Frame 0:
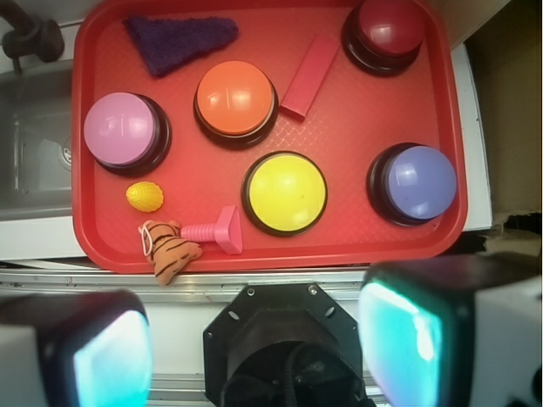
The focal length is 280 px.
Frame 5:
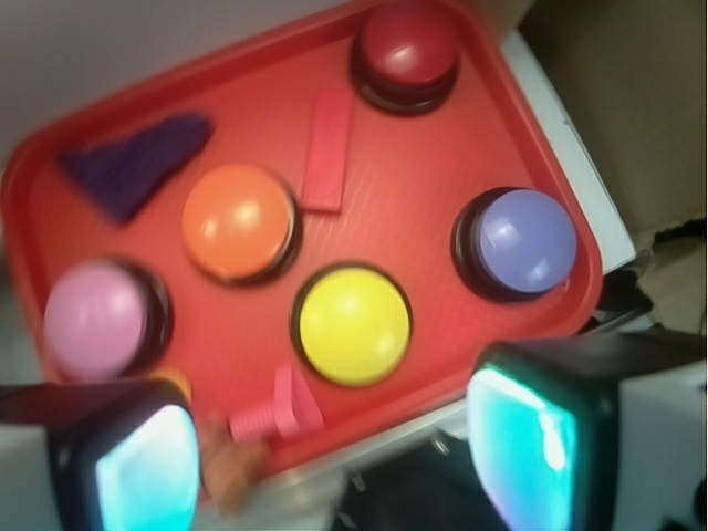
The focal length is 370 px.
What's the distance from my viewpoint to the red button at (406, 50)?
approx. 25.4 cm
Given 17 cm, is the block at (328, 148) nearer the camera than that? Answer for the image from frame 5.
no
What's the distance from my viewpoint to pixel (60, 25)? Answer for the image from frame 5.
approx. 22.4 cm
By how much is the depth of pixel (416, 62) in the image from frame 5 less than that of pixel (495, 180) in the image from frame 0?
5.0 cm
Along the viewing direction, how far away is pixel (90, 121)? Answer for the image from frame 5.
approx. 27.4 cm
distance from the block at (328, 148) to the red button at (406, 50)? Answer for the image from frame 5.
approx. 8.9 cm
